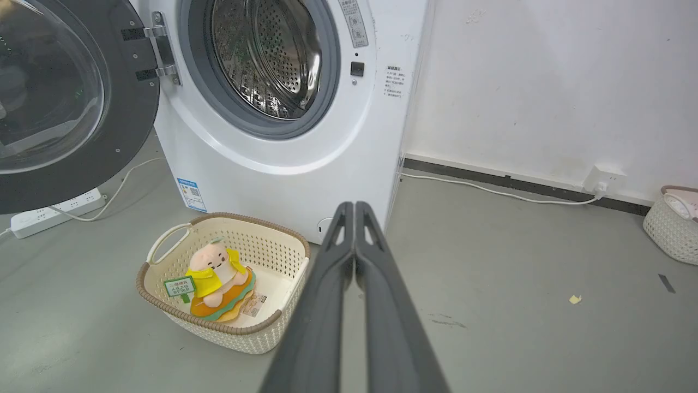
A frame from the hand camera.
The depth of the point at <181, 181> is 0.747 metres.
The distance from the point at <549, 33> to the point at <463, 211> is 0.578 metres.
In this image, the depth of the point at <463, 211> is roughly 0.925 metres.
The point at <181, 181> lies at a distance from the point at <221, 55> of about 0.362 metres.
